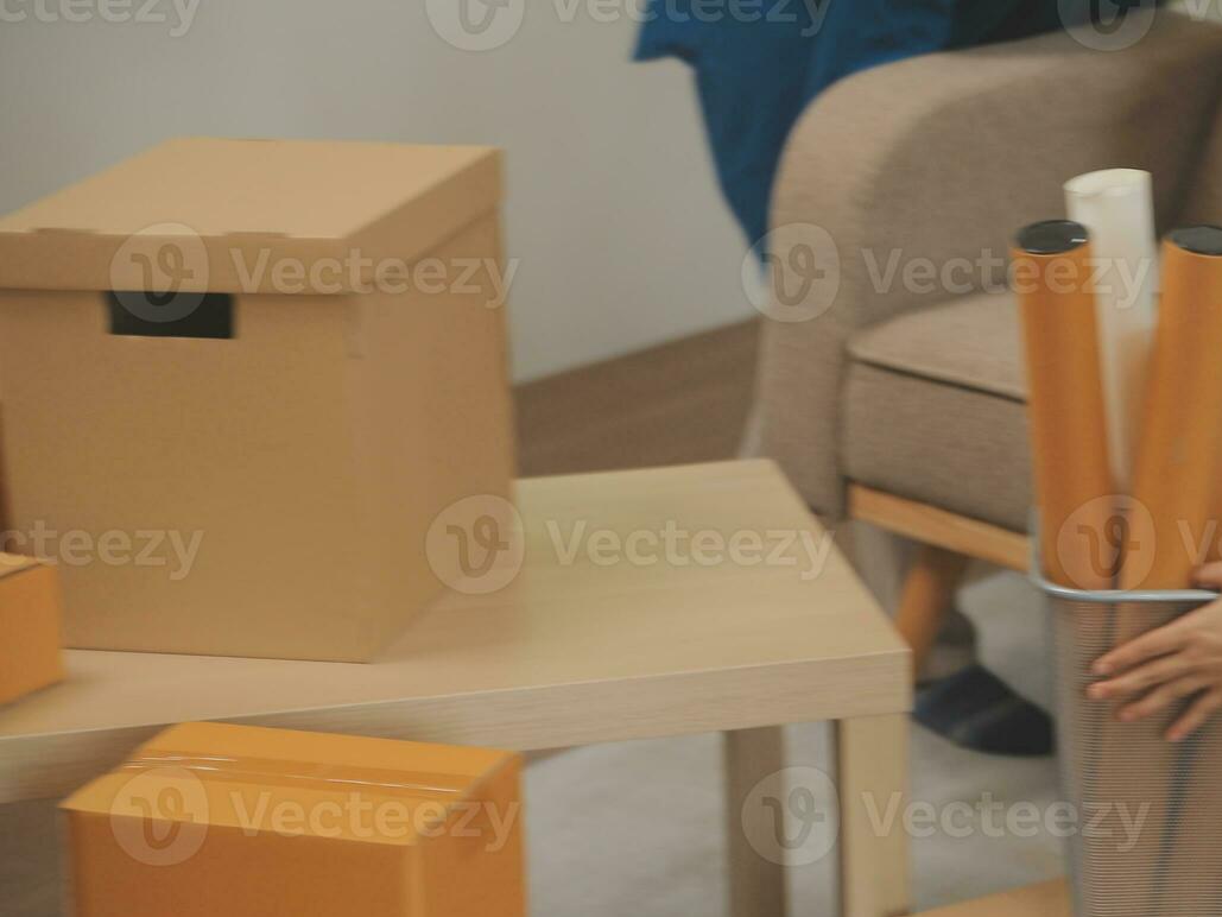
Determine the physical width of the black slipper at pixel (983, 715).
0.09 m.
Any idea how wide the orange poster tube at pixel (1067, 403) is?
0.06 m.
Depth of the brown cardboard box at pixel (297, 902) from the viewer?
2.05 m.
